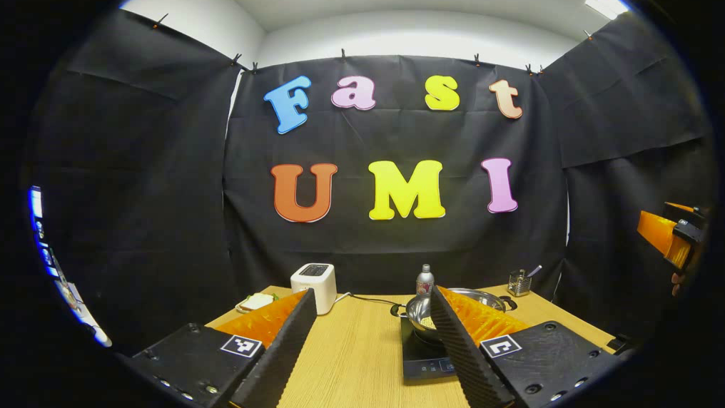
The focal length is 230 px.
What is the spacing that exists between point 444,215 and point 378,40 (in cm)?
141.6

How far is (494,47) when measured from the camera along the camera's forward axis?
38.55 inches

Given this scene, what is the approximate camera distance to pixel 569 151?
2.527ft

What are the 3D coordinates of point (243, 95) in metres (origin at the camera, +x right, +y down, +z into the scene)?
(-0.728, -0.717, 1.088)

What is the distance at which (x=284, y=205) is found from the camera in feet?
3.306

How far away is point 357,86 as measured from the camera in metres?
1.065

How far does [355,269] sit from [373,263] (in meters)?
0.090

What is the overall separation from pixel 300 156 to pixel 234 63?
95.4cm

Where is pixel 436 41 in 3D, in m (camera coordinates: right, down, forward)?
(0.476, -1.254, 1.108)

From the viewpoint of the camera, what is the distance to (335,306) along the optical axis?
2.462ft

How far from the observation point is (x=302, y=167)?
3.392 feet

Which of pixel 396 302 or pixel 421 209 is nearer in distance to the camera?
pixel 396 302

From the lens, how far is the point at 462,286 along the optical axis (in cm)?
93.5

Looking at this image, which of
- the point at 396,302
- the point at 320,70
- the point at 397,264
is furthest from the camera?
the point at 320,70

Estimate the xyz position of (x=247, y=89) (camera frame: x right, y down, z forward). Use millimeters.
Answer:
(-719, -772, 1094)

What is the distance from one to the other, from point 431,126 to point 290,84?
0.835 metres

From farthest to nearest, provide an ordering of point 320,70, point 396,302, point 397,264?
1. point 320,70
2. point 397,264
3. point 396,302

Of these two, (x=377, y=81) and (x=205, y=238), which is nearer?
(x=205, y=238)

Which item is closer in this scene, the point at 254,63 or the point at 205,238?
the point at 205,238

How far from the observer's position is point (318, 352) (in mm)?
463

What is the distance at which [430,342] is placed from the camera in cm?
43.1

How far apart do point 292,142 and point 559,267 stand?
1522 mm

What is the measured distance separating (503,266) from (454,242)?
0.289 metres
